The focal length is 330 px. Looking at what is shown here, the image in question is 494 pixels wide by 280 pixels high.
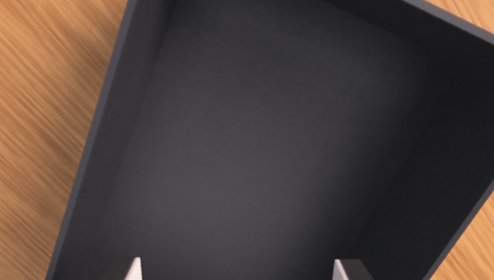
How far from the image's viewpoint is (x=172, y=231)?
178 mm

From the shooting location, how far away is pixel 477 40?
10.5cm

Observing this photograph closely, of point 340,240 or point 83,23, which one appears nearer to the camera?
point 83,23

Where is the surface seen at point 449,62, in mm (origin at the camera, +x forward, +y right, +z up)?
(148, 88, 34)

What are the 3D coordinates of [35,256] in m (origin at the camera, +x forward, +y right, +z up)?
(0.185, -0.120, -0.066)

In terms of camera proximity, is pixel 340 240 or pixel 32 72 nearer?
pixel 32 72

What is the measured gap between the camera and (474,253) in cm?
18.6

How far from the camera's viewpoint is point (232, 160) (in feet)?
0.545

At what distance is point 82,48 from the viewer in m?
0.153

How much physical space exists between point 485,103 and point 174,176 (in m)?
0.138

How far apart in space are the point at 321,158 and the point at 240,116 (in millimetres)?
46

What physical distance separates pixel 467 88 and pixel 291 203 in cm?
9.3

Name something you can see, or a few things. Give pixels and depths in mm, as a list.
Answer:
- bin [287,143]: 164 mm

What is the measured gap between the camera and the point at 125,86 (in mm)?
121

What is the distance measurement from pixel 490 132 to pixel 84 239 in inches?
6.82

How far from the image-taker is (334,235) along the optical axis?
0.587ft

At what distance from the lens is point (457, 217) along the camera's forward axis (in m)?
0.122
